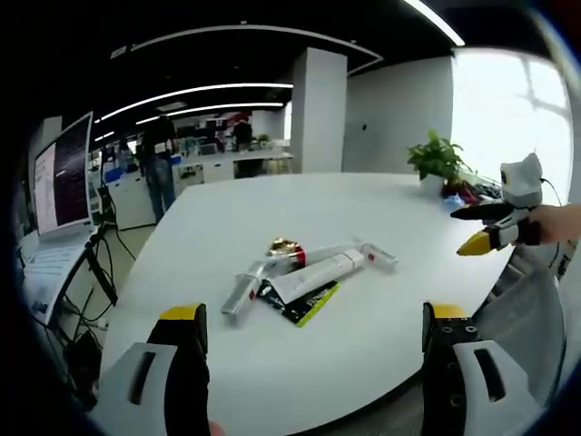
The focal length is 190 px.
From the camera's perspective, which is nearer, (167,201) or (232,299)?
(232,299)

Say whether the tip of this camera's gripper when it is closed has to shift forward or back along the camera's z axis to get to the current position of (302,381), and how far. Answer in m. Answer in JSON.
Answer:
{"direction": "forward", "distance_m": 0.048}

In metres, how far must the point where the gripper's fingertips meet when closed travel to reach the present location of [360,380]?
0.162

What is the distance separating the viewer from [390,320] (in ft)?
0.841

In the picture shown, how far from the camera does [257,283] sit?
30.3 cm

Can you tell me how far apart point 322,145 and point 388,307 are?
2.837 metres

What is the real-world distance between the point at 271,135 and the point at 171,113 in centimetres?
325.5

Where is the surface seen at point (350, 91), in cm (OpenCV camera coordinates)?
(81.9, -258.3, 305.0)

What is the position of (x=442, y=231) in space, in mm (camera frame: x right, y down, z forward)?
(456, 26, 542)

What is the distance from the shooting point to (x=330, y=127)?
2687mm

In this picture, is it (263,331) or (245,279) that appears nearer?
(263,331)

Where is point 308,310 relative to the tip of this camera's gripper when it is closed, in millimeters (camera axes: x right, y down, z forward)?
(1, 84, 155)

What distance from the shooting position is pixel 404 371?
172 millimetres

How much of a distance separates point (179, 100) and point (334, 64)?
435.7cm

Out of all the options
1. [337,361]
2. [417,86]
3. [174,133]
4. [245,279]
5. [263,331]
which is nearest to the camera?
[337,361]

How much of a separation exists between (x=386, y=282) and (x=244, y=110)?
19.249ft

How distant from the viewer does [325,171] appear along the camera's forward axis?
118.34 inches

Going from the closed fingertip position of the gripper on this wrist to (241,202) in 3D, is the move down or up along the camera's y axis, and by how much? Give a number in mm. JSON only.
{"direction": "up", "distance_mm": 134}

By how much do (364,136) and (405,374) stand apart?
136.63 inches

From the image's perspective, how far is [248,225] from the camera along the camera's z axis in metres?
0.536

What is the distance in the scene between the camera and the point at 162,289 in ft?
0.906

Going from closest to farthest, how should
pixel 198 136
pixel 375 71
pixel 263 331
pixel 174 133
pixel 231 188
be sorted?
1. pixel 263 331
2. pixel 231 188
3. pixel 174 133
4. pixel 375 71
5. pixel 198 136

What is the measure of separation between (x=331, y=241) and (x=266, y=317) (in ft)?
0.869

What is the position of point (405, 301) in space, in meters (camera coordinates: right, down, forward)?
(0.171, 0.138, 0.291)

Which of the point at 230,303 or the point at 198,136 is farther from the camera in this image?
the point at 198,136

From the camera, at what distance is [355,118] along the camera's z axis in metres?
3.144

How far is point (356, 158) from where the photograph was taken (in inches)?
131.98
